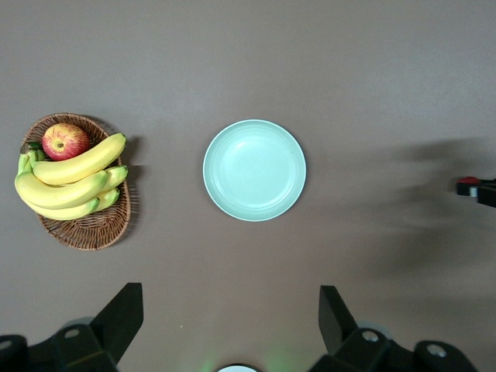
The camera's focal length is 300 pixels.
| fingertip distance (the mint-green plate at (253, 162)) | 17.6 inches |
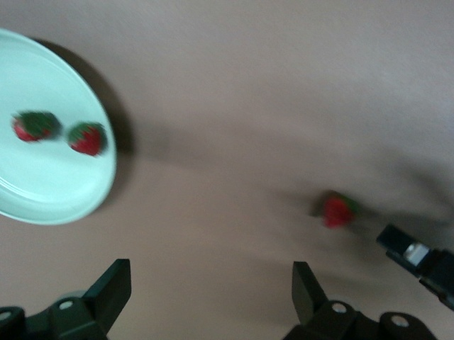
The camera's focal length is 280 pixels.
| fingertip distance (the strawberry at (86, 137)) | 7.3 inches |
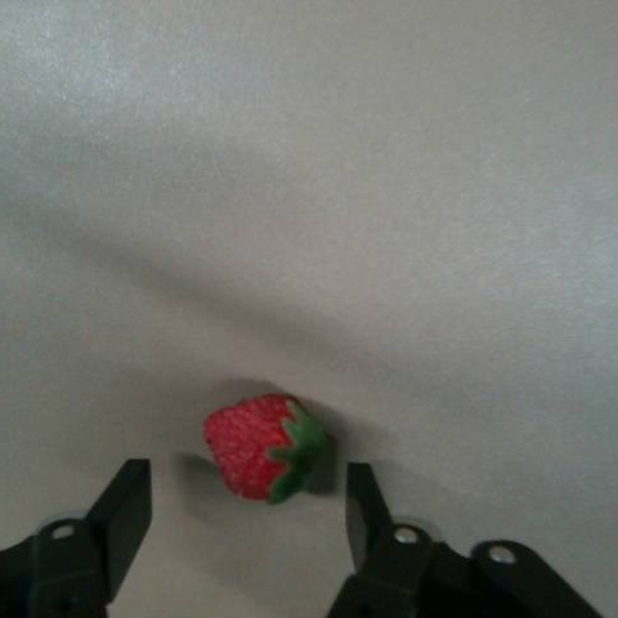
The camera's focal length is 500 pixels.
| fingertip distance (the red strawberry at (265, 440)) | 1.5 inches |
